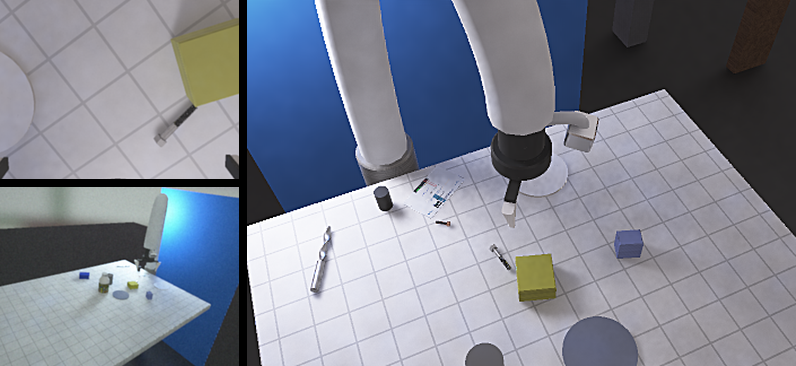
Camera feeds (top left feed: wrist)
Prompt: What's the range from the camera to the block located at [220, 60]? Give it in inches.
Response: Approximately 7.2 in.

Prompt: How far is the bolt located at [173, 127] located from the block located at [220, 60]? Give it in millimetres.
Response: Close to 66 mm.

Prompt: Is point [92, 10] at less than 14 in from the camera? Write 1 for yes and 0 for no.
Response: 1

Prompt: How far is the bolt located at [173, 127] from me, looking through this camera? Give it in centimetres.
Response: About 21.8 cm.

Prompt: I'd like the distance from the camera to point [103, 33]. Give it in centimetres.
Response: 20.4 cm or so.

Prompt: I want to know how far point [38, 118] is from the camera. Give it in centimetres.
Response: Close to 22.3 cm.

